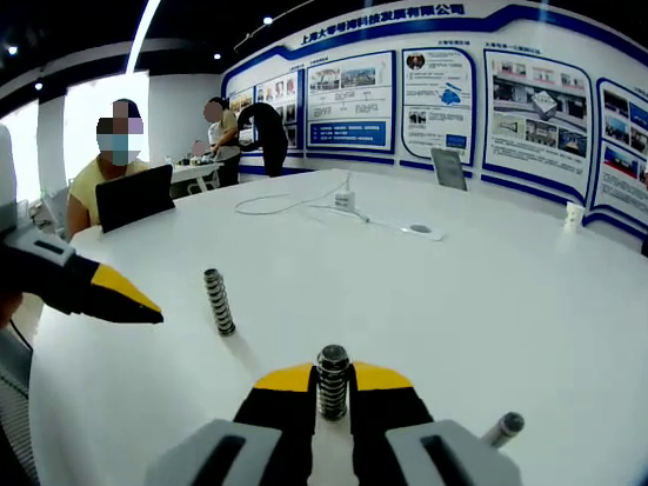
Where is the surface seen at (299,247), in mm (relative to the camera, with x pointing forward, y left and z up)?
(350, 35, -7)

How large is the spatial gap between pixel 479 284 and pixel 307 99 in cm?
300.3

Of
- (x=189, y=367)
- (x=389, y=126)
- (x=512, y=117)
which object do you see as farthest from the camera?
(x=389, y=126)

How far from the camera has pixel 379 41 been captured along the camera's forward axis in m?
1.789

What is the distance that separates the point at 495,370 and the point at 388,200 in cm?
53.0

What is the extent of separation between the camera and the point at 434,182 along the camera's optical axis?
198.3cm

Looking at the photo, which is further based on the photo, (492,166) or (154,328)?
(492,166)

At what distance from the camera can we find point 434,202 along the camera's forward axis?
615mm

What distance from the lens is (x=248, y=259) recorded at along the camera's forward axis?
12.39 inches

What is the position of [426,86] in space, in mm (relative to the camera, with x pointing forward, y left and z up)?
(1704, -873, 1371)

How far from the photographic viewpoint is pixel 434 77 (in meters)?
1.614

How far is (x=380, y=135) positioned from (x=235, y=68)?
3213mm

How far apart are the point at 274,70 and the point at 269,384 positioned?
3755 millimetres

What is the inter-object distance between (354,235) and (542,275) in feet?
1.015

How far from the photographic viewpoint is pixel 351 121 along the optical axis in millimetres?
2360

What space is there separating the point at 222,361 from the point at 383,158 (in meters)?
2.385

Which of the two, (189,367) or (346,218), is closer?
(189,367)

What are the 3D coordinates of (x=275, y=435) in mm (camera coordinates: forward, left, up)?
(50, 13, -51)

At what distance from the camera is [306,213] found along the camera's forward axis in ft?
1.649

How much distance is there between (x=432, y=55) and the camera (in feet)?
5.047

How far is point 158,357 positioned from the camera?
0.151 meters

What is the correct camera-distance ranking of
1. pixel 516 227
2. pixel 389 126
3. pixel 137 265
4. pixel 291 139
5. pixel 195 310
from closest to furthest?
pixel 195 310
pixel 137 265
pixel 516 227
pixel 389 126
pixel 291 139

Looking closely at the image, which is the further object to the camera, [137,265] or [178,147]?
[178,147]
